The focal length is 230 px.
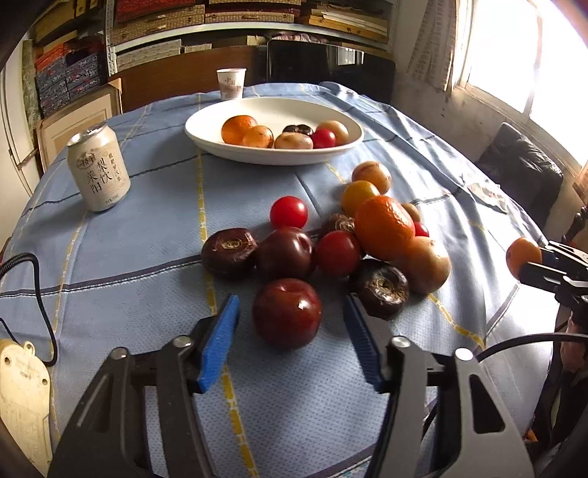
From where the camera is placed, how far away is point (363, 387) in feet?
0.34

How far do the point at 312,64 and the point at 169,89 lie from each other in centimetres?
84.9

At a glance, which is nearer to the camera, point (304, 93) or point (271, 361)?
point (271, 361)

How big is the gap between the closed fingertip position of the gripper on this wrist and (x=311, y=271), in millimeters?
23

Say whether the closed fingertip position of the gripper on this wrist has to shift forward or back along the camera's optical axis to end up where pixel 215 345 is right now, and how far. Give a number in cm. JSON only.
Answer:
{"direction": "back", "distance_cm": 5.3}

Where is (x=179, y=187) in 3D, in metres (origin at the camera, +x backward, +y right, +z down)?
(-0.222, -0.122, -0.060)

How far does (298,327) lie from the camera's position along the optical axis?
0.10 m

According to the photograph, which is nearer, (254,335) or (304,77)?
(254,335)

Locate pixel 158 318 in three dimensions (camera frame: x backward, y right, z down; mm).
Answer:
(-128, -90, 52)

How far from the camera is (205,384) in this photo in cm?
6.2

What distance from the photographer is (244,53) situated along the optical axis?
94.2 cm

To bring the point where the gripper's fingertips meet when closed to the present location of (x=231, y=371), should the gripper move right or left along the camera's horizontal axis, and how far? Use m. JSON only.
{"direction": "left", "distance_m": 0.034}

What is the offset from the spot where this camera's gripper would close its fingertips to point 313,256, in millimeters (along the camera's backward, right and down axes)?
(-11, 14, -26)

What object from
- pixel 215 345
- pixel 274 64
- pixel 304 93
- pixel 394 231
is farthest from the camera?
pixel 274 64

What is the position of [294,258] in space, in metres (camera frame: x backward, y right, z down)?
(-0.133, 0.002, 0.009)

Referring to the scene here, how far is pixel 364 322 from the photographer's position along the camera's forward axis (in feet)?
0.30

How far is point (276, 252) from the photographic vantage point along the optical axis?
0.438 ft

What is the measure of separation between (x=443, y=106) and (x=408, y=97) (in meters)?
0.29

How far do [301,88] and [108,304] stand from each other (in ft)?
2.34

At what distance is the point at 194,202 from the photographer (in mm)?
208

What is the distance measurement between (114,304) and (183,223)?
95 millimetres

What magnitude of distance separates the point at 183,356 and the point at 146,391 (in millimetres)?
75

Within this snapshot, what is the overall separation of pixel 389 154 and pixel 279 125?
0.19m

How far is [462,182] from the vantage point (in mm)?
292

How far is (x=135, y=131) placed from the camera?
0.34 m

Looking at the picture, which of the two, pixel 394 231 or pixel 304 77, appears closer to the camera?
pixel 394 231

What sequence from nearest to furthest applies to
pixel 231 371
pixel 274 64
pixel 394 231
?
pixel 231 371
pixel 394 231
pixel 274 64
